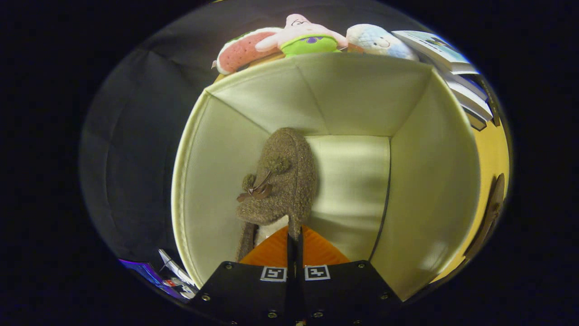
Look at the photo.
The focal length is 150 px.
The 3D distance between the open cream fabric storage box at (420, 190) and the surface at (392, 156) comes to 101 mm.
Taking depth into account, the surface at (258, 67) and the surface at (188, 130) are 85 mm apart.
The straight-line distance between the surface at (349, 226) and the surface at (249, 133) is 200 mm.
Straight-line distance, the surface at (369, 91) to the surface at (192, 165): 166 mm.
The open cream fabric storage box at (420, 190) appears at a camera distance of 90 mm.
